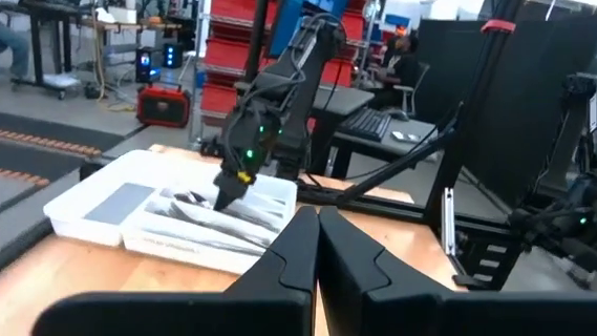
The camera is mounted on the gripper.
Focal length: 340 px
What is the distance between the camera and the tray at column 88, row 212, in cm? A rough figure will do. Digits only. 60
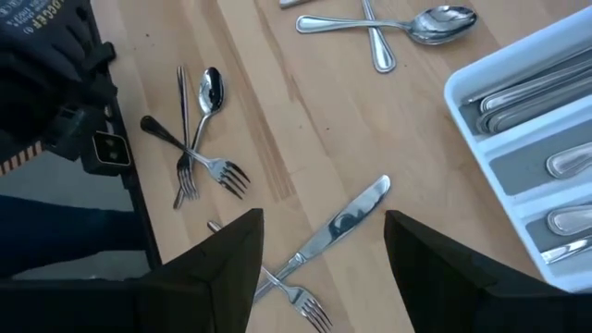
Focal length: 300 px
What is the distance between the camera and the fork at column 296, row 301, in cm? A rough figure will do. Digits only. 30
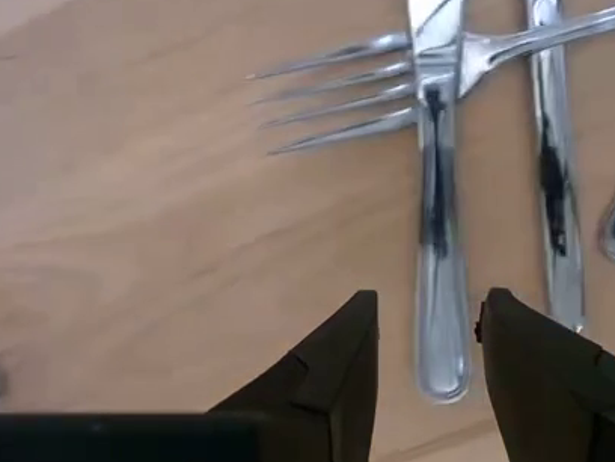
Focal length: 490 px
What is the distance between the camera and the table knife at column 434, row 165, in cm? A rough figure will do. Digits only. 15
